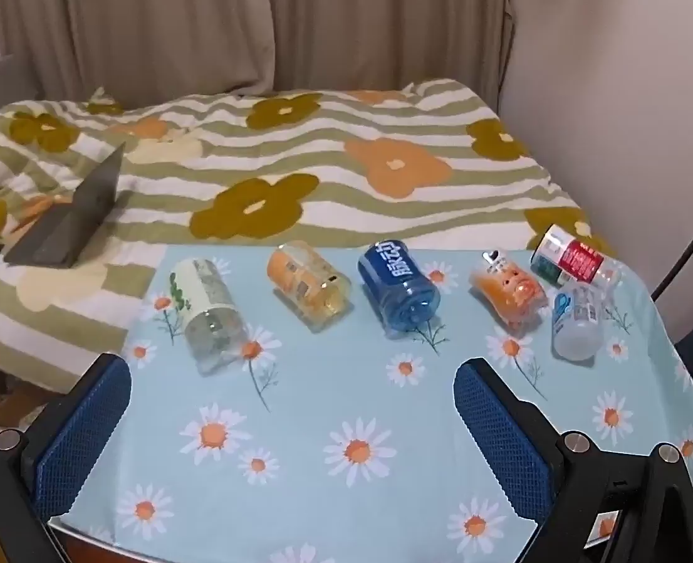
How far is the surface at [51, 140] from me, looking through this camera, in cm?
approximately 86.6 centimeters
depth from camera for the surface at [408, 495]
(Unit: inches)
approximately 11.7 inches
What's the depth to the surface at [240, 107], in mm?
approximately 1248 millimeters
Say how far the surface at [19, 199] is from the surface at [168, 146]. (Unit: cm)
approximately 49.0 centimeters
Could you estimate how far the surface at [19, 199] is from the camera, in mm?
approximately 779 millimeters
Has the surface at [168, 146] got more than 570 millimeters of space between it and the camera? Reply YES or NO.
YES
